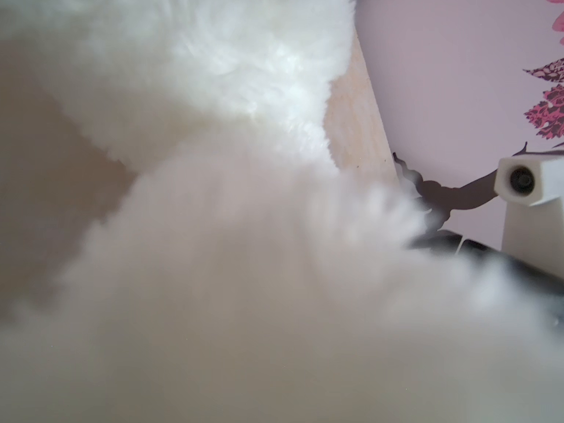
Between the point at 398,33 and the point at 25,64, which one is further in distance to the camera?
the point at 398,33

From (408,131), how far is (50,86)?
0.66 metres

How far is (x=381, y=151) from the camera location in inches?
20.12

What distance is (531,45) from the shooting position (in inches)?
17.90

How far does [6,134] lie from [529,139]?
724 millimetres

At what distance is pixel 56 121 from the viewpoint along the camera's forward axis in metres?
0.11

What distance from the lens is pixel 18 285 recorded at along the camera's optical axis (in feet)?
0.31

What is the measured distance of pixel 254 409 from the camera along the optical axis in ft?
0.40

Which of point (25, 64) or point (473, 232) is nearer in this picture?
point (25, 64)

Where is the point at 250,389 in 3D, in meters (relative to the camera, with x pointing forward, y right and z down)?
(0.126, -0.016, 0.083)

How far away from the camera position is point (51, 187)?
0.10 metres

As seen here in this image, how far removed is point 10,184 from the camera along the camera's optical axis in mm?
96

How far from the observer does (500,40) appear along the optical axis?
1.554 feet

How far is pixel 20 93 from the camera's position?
101 millimetres

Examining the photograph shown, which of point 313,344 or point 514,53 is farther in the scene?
point 514,53

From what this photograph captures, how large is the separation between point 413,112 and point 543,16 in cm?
23.5

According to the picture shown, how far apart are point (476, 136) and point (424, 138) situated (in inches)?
3.71

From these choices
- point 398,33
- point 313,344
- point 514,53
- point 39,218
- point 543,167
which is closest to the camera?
point 39,218

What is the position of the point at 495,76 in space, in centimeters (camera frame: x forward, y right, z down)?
(49.2, 42.1, -25.0)

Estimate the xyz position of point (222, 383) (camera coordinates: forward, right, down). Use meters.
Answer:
(0.133, -0.032, 0.086)

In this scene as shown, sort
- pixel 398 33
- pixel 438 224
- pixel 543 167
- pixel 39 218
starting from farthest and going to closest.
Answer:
pixel 438 224 > pixel 398 33 > pixel 543 167 > pixel 39 218

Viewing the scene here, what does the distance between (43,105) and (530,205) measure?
11.74 inches
